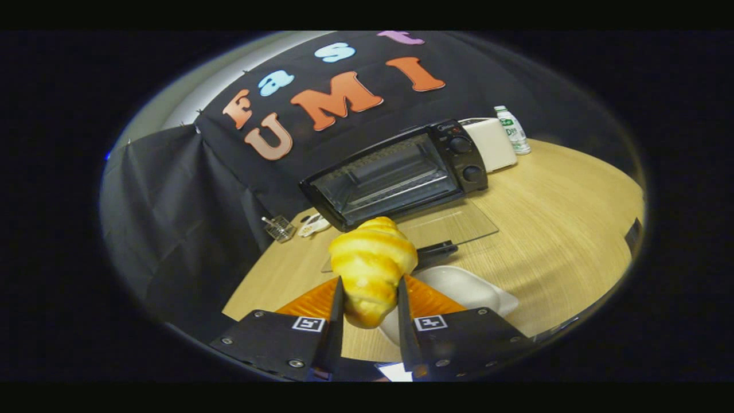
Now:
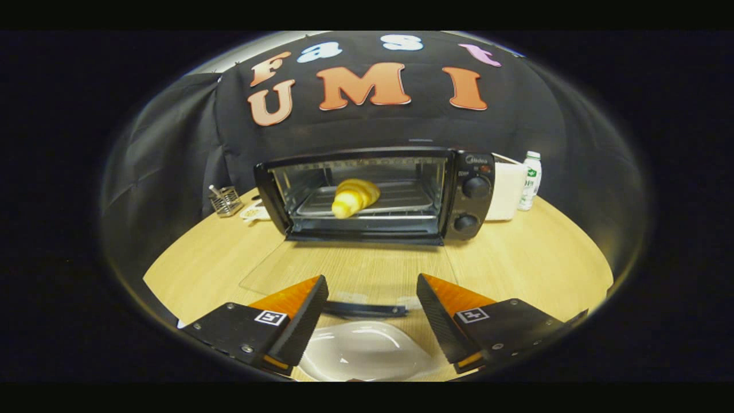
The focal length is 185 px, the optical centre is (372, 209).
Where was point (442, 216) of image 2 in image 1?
[451, 174]
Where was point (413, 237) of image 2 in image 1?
[438, 196]
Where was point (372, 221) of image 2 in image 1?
[403, 195]
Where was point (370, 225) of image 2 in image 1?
[404, 199]
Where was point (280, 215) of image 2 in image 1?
[334, 215]
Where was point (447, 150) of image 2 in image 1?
[424, 127]
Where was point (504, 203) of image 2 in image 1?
[498, 151]
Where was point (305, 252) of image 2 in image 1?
hidden
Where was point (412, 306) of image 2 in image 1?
[457, 240]
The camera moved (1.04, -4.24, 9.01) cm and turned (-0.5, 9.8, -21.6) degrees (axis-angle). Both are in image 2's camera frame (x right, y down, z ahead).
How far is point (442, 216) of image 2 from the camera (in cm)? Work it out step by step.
In image 1: (451, 174)
Lens distortion: too large to triangulate
Depth: about 24.3 cm
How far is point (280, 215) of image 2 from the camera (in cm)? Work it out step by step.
In image 1: (334, 215)
Lens distortion: too large to triangulate
Depth: about 31.1 cm
